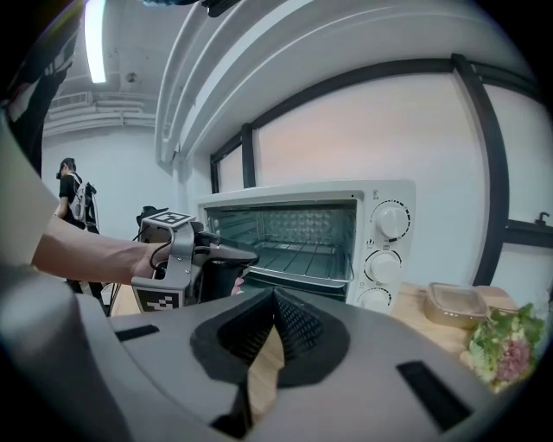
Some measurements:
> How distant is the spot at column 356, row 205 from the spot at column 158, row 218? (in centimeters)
~28.5 cm
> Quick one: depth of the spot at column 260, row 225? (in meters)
~0.503 m
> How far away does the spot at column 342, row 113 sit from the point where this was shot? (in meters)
~0.587 m
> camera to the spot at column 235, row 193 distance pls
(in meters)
~0.226 m
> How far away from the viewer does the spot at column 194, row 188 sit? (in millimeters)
~1585 mm
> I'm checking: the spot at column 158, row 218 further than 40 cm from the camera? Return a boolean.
False
